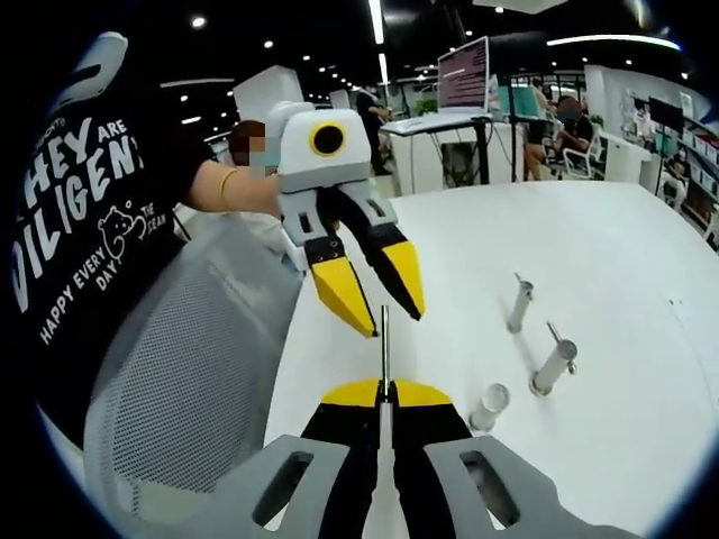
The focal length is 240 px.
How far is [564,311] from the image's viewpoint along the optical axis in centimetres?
21.2

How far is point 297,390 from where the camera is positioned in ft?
0.72

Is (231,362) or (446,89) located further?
(446,89)

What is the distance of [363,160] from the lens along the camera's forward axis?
6.85 inches

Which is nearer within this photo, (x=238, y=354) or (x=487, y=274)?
(x=238, y=354)

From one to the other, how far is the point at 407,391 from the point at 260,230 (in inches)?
31.25

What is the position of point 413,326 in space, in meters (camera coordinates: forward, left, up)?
(0.256, -0.043, -0.058)

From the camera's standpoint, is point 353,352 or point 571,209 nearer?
point 353,352

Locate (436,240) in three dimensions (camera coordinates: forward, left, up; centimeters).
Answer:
(37.6, -10.0, 5.4)

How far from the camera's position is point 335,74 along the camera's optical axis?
12.404 feet

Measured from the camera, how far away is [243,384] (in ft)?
0.73

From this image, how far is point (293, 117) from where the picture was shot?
13.7cm

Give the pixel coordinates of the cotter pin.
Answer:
[383, 338]

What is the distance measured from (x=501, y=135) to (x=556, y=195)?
59.24 inches

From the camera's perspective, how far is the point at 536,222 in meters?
0.36

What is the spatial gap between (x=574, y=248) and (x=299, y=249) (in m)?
0.40

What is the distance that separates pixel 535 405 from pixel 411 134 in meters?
0.55

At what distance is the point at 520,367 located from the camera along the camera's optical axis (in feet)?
0.60
